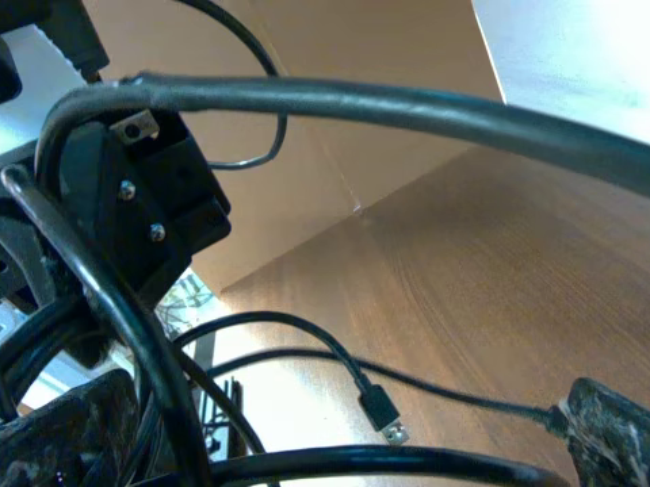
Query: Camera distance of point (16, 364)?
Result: about 4.4 inches
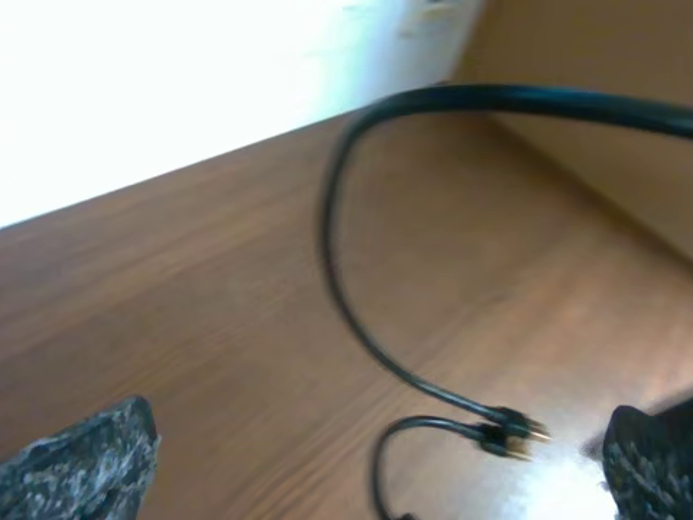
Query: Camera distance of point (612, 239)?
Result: about 31.5 inches
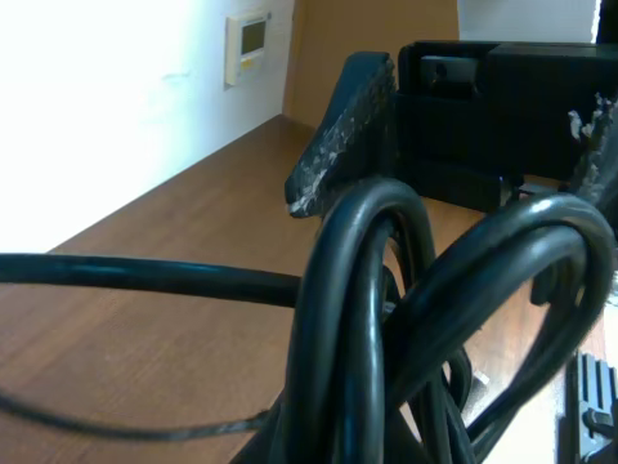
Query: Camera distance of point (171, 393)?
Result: about 19.3 inches
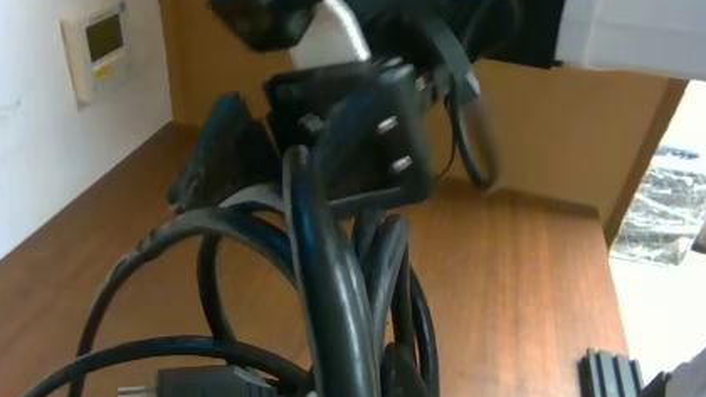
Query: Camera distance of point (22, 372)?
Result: about 23.2 inches
